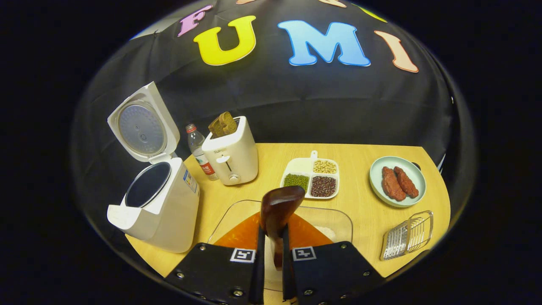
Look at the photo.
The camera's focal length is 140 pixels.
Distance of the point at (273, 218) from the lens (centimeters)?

8.8 cm

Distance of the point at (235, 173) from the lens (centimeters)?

36.9 cm

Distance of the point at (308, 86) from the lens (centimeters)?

45.3 cm

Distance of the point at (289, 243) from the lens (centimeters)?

7.9 cm

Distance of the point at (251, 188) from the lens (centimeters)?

37.8 cm

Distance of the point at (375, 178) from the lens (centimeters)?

27.8 cm

